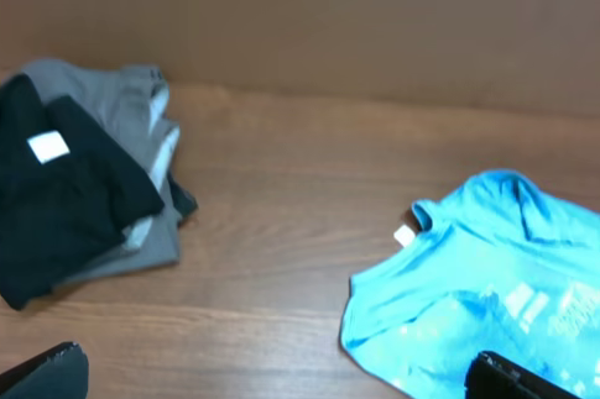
[request] Which way, and how far, should the hand shift sideways to be centered on the black cloth at (40, 215), in mm? Digits only. Use signs: + is left.
[reply] 264
[request] The black cloth at (40, 215) — how far ahead of the fingertips along the approach axis, in mm? Digits only.
[reply] 327
